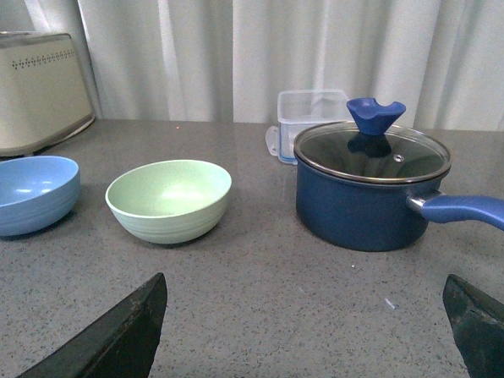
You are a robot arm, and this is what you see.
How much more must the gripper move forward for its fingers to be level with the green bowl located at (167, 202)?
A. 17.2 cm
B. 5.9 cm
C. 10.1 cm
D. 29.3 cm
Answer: D
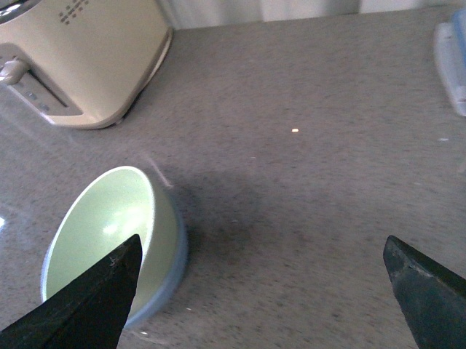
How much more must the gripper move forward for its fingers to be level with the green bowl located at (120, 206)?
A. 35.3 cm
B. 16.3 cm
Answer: B
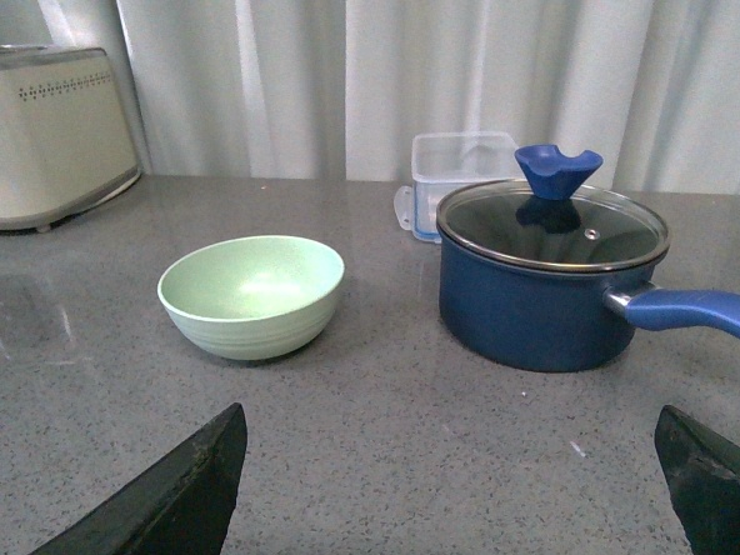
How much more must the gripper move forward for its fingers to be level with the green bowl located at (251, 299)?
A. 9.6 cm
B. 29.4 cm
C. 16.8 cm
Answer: B
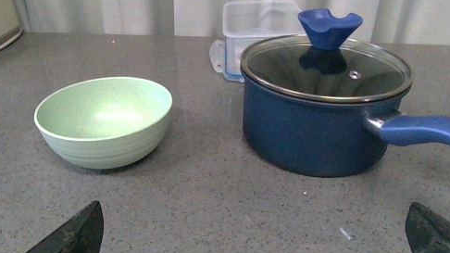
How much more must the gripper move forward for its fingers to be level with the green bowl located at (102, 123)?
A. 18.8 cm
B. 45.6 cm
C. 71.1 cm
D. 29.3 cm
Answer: D
